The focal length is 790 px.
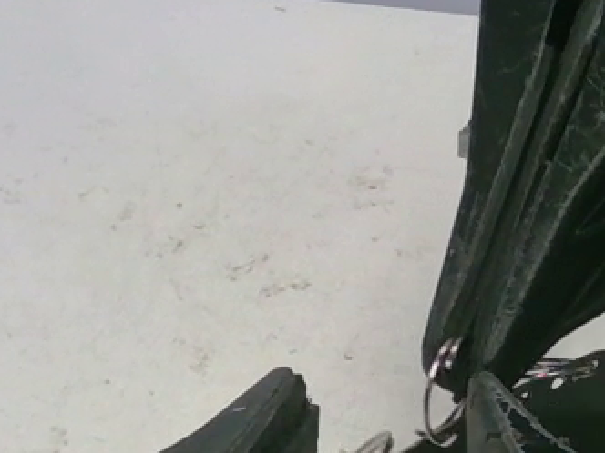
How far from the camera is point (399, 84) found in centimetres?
64.1

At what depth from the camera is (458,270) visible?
162 mm

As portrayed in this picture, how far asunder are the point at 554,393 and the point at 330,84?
0.513 metres

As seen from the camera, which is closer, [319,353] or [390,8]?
[319,353]

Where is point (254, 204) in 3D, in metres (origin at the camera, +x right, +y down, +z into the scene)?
(-0.030, -0.014, 0.546)

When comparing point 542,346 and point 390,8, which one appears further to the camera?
point 390,8

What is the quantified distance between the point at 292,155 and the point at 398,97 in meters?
0.105

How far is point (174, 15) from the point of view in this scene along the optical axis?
79.0 cm

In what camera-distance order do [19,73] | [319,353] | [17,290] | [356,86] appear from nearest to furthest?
[319,353], [17,290], [356,86], [19,73]

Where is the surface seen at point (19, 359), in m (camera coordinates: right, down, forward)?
(-0.158, 0.076, 0.466)

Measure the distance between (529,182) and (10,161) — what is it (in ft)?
1.759

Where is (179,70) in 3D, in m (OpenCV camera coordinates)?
(-0.100, -0.132, 0.704)

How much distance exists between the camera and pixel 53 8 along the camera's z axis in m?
0.836

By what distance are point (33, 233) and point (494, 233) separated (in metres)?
0.449

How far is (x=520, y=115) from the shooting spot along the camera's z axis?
0.166 meters

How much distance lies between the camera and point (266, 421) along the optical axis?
0.111 m

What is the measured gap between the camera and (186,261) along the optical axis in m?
0.511

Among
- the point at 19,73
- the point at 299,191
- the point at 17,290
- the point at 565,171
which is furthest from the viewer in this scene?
the point at 19,73

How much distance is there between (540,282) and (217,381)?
0.299m

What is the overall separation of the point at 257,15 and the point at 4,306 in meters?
0.389

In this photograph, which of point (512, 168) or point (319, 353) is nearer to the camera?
point (512, 168)

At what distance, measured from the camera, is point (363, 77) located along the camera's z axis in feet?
2.150

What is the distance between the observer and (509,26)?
0.561 ft
